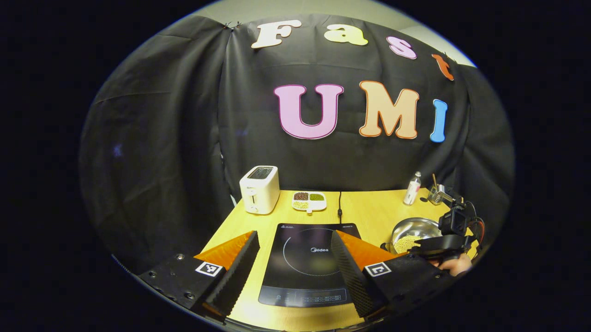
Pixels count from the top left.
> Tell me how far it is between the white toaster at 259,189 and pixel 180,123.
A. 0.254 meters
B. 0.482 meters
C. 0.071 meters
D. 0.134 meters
B.
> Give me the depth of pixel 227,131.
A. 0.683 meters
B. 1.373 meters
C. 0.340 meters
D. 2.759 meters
A.
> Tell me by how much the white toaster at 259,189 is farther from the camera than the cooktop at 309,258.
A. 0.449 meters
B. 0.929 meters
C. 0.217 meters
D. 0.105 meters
C.
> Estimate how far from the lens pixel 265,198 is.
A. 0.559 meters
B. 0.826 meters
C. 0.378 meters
A.
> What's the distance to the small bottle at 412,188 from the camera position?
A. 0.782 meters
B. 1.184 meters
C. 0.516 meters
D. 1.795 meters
C.
